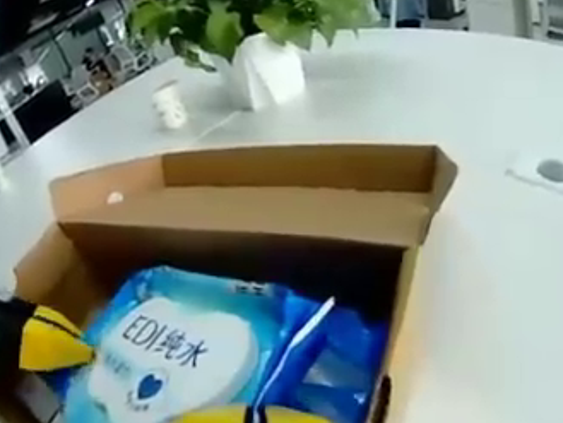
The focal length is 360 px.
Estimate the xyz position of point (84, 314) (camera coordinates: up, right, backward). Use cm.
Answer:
(-9.7, -18.8, -29.8)

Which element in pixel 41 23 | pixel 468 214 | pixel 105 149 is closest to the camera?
pixel 468 214

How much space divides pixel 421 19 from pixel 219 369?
4.426 m

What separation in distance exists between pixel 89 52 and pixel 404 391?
620.1 centimetres

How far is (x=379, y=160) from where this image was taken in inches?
11.64

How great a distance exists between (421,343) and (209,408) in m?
0.145

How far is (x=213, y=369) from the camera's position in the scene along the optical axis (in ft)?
0.424

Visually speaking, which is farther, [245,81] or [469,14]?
[469,14]

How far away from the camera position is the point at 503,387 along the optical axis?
0.530 ft

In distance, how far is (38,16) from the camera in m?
4.094

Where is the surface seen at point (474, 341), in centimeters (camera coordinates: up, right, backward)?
(-7.8, 12.3, -19.2)

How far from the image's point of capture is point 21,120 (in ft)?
6.437

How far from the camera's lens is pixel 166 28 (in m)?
0.494

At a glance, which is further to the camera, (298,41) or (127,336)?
(298,41)

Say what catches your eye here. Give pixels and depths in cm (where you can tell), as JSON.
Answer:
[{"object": "small white cup", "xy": [170, 107], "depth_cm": 62.8}, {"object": "open brown cardboard box", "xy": [255, 208]}, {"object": "potted green plant", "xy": [255, 11], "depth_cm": 46.0}]

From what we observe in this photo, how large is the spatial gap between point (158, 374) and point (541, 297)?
242 mm

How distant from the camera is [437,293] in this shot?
22.9cm

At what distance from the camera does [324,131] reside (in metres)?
0.469
